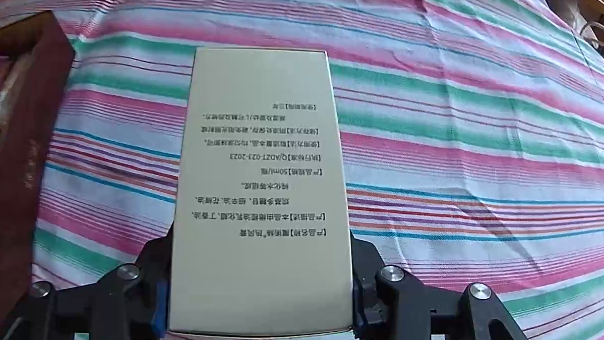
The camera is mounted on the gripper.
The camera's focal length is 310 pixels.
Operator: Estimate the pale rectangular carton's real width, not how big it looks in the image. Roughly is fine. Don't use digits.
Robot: Five centimetres.
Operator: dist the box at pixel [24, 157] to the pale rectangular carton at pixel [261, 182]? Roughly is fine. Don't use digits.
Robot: Eighteen centimetres.
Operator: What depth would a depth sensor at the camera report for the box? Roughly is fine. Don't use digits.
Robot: Seventeen centimetres.
